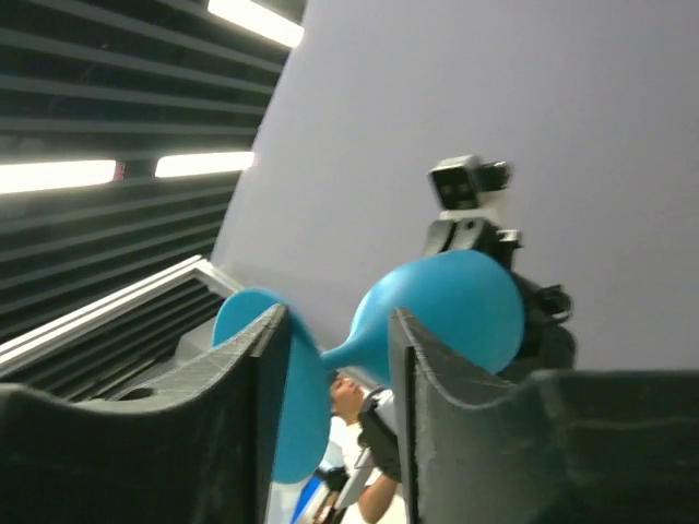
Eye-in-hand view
Q: Point (129, 79) is less than 4m from camera, true?
A: Yes
Q: Distance from camera to point (130, 198) minus distance to point (363, 155): what is it? In m, please.
A: My estimate is 1.73m.
Q: What's the distance to point (168, 78) from the camera position? In m, please.
A: 2.25m from the camera.
Q: Is point (416, 374) or point (141, 103) the nearer one?
A: Point (416, 374), I think.
Q: What is the distance between the camera and point (87, 134)? In m, please.
A: About 2.01m.
